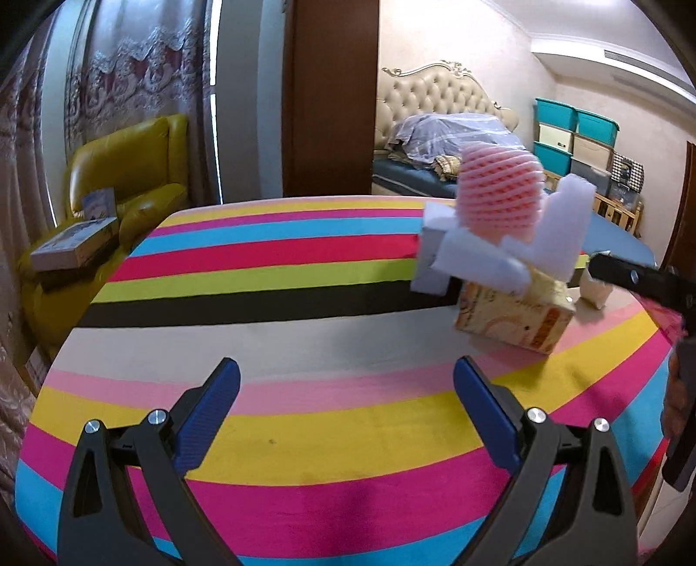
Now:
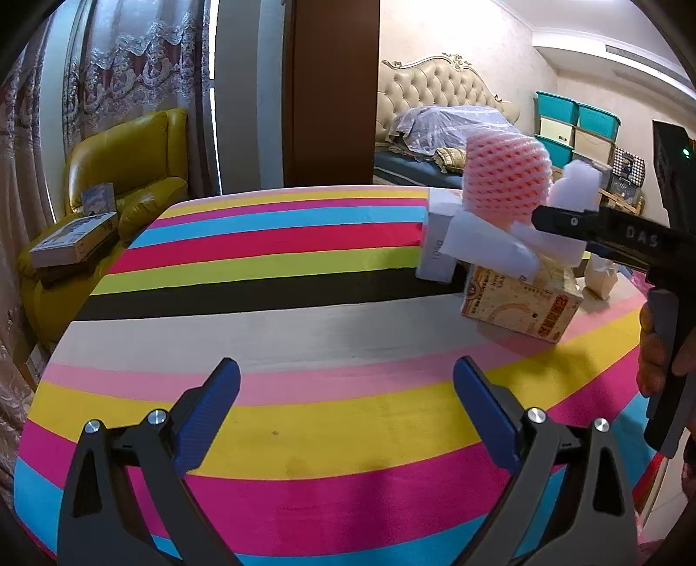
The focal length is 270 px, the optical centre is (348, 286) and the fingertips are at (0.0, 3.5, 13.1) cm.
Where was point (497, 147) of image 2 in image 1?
[489, 160]
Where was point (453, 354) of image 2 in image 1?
[445, 366]
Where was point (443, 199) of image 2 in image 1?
[437, 213]
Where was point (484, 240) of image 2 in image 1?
[476, 255]
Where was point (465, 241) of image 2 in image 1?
[457, 257]
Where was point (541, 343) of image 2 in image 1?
[534, 355]
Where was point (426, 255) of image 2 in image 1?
[420, 269]
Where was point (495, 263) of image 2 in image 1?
[486, 279]
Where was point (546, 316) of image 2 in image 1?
[538, 329]
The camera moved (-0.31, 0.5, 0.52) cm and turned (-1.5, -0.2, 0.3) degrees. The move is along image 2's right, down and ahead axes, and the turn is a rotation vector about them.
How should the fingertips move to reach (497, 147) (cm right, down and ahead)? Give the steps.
Match in image 1: (489, 160)
Lens distortion: too large to triangulate
Depth ~ 15.9 cm
Right of the camera ~ 11.1 cm
Down from the camera ~ -10.3 cm
Offset = (right, down, depth) - fingertips = (11.1, -10.3, 15.9) - (0.0, 3.5, 13.1) = (11.1, -13.8, 2.8) cm
Is that point where the fingertips would close? no
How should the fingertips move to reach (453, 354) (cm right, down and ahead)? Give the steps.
Match in image 1: (445, 366)
Lens distortion: small
With the camera's turn undone = (445, 366) rotated by (1.5, 0.2, -0.3) degrees = (446, 358)
Parallax in x = 446 - 453 = -7 px, too small to triangulate
Depth ~ 17.6 cm
Right of the camera ~ 7.4 cm
Down from the camera ~ 4.8 cm
Offset = (right, down, depth) - fingertips = (7.4, 4.8, 17.6) - (0.0, 3.5, 13.1) = (7.4, 1.3, 4.5) cm
Is that point where the fingertips would close? no
